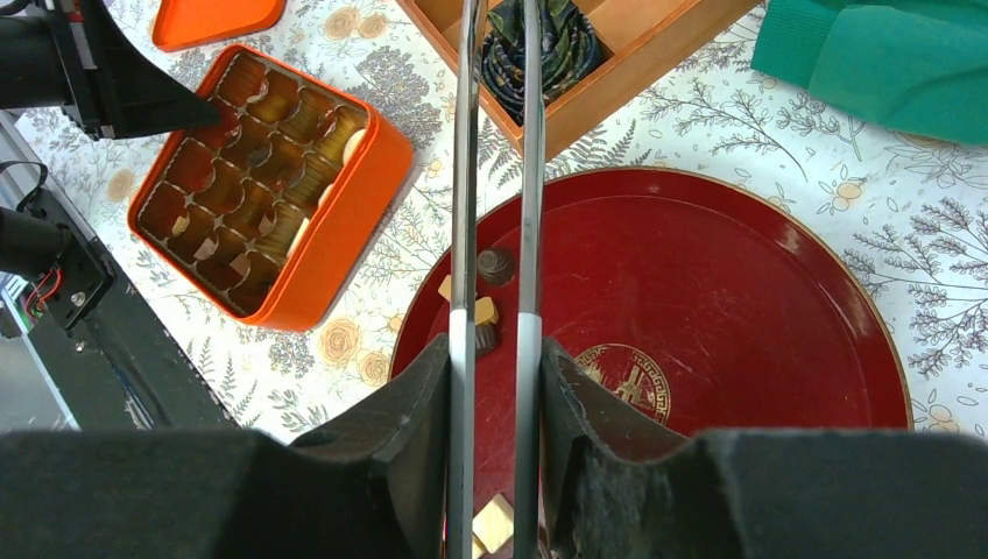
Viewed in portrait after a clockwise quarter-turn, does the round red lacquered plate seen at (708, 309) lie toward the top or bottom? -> bottom
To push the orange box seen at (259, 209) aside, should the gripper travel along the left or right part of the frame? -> left
